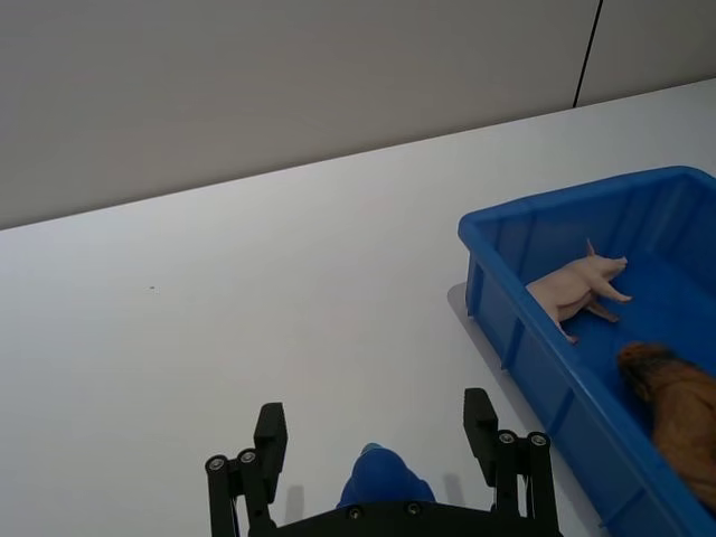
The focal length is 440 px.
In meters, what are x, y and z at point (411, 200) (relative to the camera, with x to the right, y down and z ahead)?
(0.047, -0.056, 0.405)

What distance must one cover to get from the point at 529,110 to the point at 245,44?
1.098 feet

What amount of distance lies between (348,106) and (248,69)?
0.10 m

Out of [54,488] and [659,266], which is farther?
[659,266]

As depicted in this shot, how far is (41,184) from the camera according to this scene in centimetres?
38.7

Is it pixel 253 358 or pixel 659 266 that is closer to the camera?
pixel 253 358

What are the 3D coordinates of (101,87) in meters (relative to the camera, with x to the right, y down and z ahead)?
(-0.212, -0.143, 0.358)

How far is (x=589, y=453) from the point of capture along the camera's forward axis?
0.20 meters

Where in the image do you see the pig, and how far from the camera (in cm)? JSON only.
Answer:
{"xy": [577, 289], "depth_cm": 27.5}

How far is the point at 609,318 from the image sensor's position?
11.21 inches

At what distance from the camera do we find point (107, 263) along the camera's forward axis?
0.35 metres

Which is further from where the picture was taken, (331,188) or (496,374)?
(331,188)

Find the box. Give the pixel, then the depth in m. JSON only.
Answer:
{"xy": [526, 336], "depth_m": 0.233}

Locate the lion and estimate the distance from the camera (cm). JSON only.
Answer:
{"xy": [677, 414], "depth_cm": 21.1}

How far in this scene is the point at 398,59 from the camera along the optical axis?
17.06 inches

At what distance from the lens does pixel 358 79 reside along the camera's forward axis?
0.43 m

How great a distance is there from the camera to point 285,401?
260 millimetres

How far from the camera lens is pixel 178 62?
367 millimetres

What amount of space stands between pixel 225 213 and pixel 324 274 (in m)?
0.12

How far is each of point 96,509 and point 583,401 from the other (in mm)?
235
